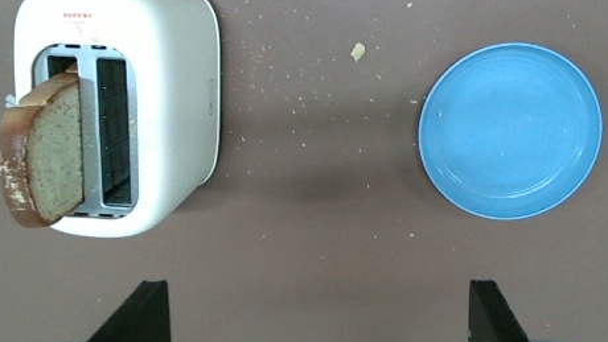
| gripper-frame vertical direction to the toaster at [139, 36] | up |
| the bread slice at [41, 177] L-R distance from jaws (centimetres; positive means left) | 22.3 |
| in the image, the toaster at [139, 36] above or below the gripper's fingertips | above |
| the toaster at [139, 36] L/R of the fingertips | left |
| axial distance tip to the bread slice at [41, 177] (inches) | 8.4 |
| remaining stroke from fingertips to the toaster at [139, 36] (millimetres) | 258 |
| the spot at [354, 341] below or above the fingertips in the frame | below |
